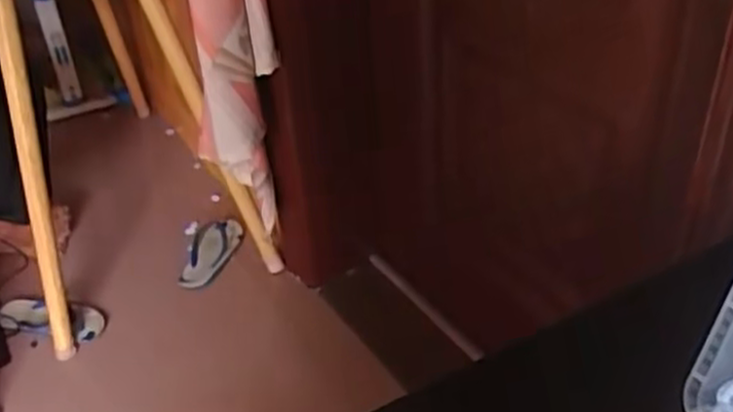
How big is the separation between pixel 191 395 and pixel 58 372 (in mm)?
267

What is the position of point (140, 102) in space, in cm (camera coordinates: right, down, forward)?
(-66.0, -30.2, 225.4)

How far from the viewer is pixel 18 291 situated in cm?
170.1

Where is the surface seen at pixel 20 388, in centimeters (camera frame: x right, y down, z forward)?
(-67.3, 35.6, 149.5)

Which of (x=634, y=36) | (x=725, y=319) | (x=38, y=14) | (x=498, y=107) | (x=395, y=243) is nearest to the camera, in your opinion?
(x=725, y=319)

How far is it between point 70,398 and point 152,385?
0.16 metres

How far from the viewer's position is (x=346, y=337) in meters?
1.55

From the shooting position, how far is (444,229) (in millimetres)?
1530

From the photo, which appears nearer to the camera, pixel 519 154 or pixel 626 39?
pixel 626 39

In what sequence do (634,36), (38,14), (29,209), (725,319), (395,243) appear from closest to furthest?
(725,319), (634,36), (29,209), (395,243), (38,14)

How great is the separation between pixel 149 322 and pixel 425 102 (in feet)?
2.42

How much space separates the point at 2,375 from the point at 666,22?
1353mm

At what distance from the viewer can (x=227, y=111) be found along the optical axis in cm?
130.3

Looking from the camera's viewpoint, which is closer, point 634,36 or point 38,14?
point 634,36

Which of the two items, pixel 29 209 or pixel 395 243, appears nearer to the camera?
pixel 29 209

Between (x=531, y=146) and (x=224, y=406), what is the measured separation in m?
0.77

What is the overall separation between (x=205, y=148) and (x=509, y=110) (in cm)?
57.7

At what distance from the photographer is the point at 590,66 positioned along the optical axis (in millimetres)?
1086

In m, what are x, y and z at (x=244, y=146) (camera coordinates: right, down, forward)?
(-0.210, -0.102, 1.315)

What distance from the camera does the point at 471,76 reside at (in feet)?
4.12

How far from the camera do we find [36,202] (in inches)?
55.52

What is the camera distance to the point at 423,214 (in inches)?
60.78

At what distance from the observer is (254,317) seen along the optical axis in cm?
160.0
